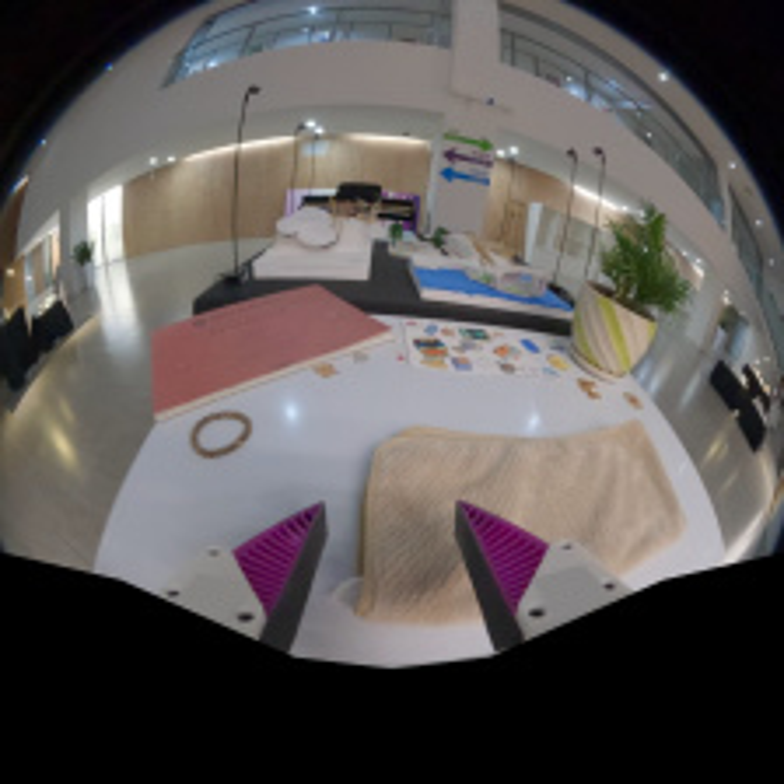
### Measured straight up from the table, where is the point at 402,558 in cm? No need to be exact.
Roughly 3 cm

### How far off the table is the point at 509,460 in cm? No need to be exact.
Roughly 2 cm

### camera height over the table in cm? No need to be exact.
Roughly 24 cm

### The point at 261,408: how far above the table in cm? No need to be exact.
Roughly 0 cm

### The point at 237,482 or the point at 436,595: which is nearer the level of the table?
The point at 237,482

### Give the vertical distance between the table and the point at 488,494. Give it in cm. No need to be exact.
Roughly 2 cm

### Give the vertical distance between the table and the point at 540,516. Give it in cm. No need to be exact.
Roughly 2 cm

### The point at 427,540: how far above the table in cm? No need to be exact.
Roughly 3 cm

